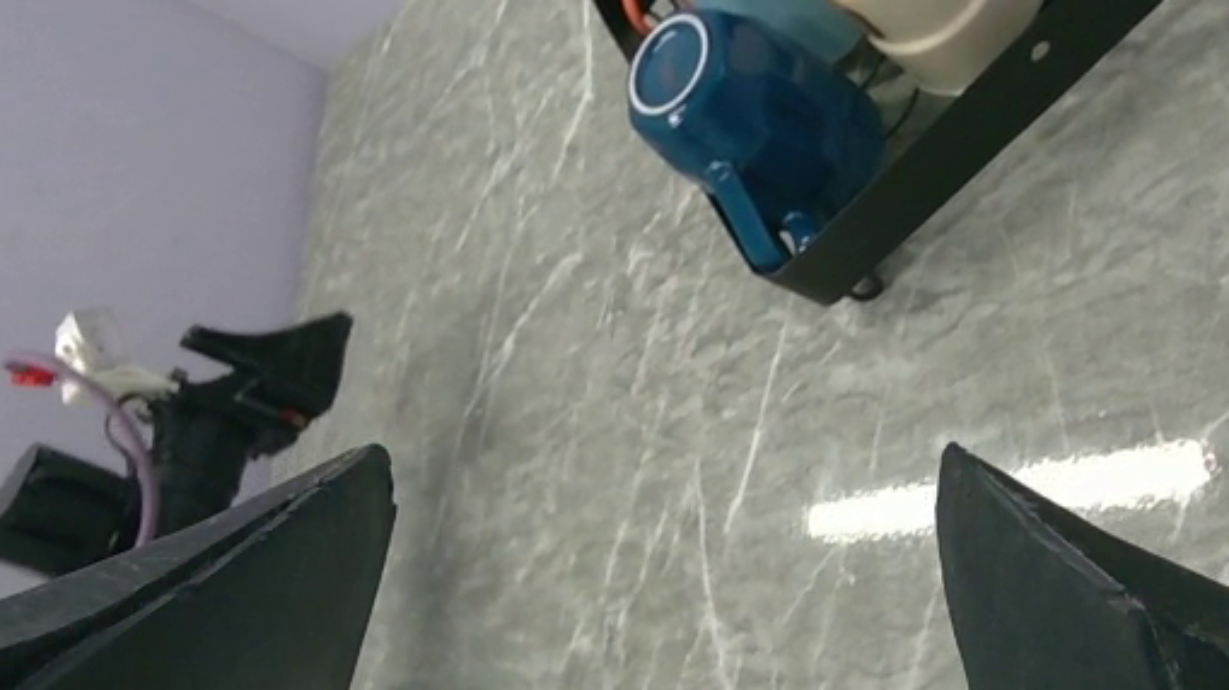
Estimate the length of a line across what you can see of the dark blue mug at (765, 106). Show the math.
Actual size: about 8.5 cm
Edge pixels: (685, 174), (821, 59)
Size in pixels = sqrt((821 - 685)^2 + (174 - 59)^2) = 178 px
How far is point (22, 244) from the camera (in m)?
0.838
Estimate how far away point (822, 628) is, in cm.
45.4
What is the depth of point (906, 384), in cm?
45.4
